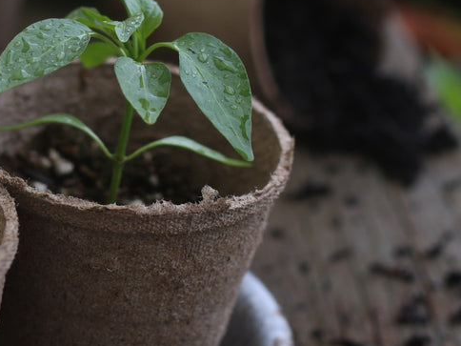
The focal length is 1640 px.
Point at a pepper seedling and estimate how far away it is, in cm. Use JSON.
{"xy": [130, 64], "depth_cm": 37.6}
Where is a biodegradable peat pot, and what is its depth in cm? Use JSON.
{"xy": [118, 262], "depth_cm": 39.3}
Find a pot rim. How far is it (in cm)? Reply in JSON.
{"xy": [124, 210], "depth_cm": 38.3}
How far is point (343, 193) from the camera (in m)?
0.57
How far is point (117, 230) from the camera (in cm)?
38.6
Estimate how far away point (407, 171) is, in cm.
58.2
